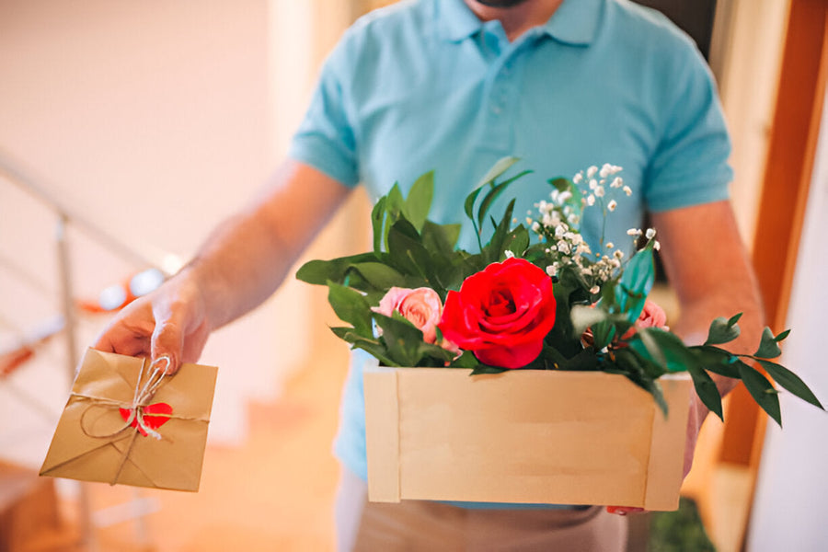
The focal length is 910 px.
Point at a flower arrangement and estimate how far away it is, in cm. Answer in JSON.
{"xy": [529, 293], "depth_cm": 74.6}
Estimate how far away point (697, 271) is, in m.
1.096
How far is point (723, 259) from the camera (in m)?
1.078
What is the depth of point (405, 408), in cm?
78.6
